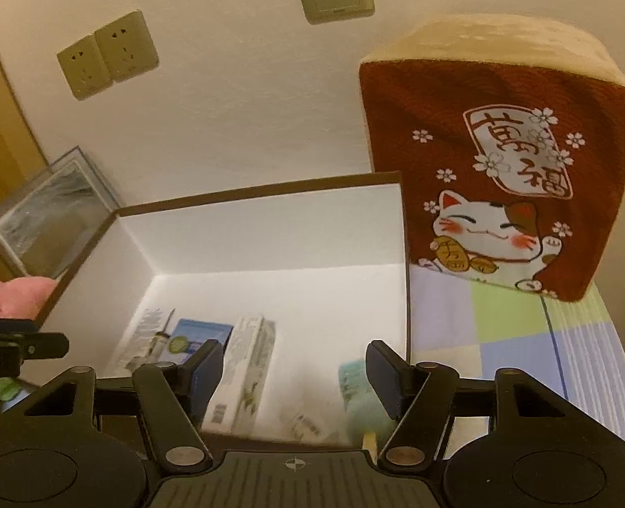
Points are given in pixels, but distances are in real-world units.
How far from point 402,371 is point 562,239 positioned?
0.888ft

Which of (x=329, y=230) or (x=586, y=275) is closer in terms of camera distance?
(x=586, y=275)

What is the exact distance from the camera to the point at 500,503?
0.043m

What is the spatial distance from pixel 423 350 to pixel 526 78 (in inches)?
9.62

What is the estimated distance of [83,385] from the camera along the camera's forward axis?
0.074 m

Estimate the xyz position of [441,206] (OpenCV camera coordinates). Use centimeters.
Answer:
(12.0, -4.4, 33.2)

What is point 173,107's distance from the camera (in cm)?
49.0

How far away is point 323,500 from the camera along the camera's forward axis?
48 mm

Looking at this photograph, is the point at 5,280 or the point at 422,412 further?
the point at 5,280

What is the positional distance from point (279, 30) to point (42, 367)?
463 millimetres

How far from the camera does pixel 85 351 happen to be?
35.5 cm

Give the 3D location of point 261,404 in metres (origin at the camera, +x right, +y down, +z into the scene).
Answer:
(-0.045, 0.136, 0.318)

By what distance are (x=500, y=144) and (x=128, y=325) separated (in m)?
0.453

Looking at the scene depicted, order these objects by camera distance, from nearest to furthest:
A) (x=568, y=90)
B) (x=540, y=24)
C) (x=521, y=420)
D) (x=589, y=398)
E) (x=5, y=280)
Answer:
(x=521, y=420) < (x=568, y=90) < (x=589, y=398) < (x=540, y=24) < (x=5, y=280)

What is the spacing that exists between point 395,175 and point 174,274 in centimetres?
31.8

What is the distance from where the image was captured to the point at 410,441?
62 mm

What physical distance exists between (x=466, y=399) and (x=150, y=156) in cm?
58.3

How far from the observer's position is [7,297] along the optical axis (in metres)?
0.360

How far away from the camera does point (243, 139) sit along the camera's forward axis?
51.8cm

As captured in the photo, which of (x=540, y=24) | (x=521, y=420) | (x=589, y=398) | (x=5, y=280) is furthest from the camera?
(x=5, y=280)

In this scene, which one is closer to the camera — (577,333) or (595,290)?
(577,333)

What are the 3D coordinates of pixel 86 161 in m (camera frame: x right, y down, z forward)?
(-0.378, -0.157, 0.536)

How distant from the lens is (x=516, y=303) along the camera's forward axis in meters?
0.333
